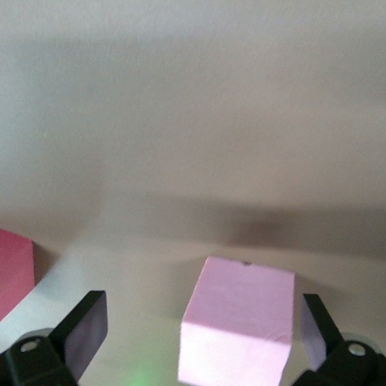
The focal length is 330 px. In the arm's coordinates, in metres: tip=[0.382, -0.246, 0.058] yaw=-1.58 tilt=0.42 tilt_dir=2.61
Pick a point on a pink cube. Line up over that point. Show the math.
Pink cube: pixel (239, 326)
Spot straight below the gripper: (230, 236)
Gap right in the picture ≈ 0.015 m
Gap up in the picture ≈ -0.023 m
Picture right, in the arm's axes = (cos(yaw), sin(yaw)) = (cos(-1.58), sin(-1.58)) = (-0.009, -1.000)
Picture up, in the arm's axes = (-sin(yaw), cos(yaw)) = (1.000, -0.009)
Move = gap right × picture right + gap up × picture up = 0.015 × (-0.009, -1.000) + (-0.023) × (1.000, -0.009) = (-0.023, -0.015) m
Goal = tip + move = (0.382, -0.246) + (-0.023, -0.015) = (0.359, -0.261) m
Length of the move = √((-0.023)² + (-0.015)²) = 0.027 m
Lined up to begin with (within 0.02 m)? 0.027 ≥ 0.02, so no
